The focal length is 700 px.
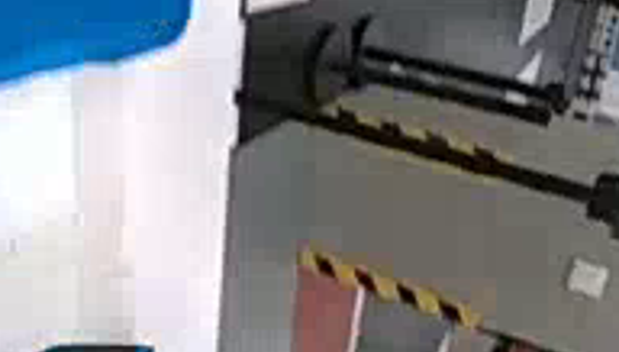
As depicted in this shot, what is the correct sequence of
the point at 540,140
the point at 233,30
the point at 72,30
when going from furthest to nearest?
the point at 540,140, the point at 233,30, the point at 72,30

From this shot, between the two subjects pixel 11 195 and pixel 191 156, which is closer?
pixel 11 195

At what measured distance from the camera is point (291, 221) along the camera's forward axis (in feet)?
9.415

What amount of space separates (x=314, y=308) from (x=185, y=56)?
2.888m

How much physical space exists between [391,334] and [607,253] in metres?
2.686

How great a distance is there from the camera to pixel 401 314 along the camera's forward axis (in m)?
5.022

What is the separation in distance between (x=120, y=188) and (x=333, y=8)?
219.8cm

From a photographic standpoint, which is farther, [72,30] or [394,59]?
[394,59]

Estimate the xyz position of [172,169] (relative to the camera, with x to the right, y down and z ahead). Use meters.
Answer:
(-0.119, -0.006, 0.643)

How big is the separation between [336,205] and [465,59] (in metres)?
2.320

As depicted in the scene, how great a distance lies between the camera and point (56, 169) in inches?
20.43

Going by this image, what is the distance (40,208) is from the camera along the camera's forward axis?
51.7 centimetres

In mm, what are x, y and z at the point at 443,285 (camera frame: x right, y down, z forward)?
(540, 438, 2764)

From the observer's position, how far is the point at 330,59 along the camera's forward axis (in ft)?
8.839

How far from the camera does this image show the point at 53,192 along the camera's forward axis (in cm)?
52.4

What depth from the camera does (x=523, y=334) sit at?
2.662m

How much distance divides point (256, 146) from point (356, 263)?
77.5 cm

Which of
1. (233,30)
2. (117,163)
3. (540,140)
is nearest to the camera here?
(117,163)

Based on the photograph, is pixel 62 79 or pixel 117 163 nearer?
pixel 62 79

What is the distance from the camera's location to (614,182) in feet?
5.342

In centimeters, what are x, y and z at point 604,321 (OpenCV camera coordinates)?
(109.9, 54.4, 249.4)

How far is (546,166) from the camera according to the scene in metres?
2.517

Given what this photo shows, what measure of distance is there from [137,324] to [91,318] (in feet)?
0.215
